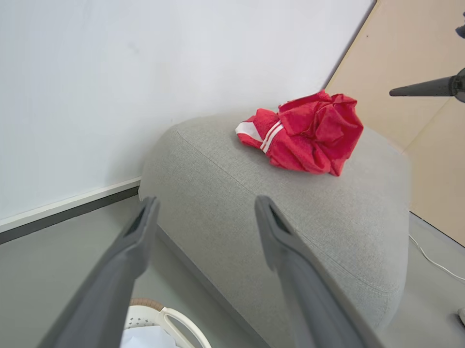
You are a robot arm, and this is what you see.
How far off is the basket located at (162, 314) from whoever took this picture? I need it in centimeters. about 39 centimeters
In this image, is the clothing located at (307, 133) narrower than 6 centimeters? no
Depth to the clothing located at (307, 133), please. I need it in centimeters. about 43 centimeters
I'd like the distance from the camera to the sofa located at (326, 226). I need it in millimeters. about 389 millimeters
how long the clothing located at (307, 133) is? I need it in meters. about 0.21 meters
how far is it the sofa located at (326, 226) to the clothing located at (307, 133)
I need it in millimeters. about 169 millimeters
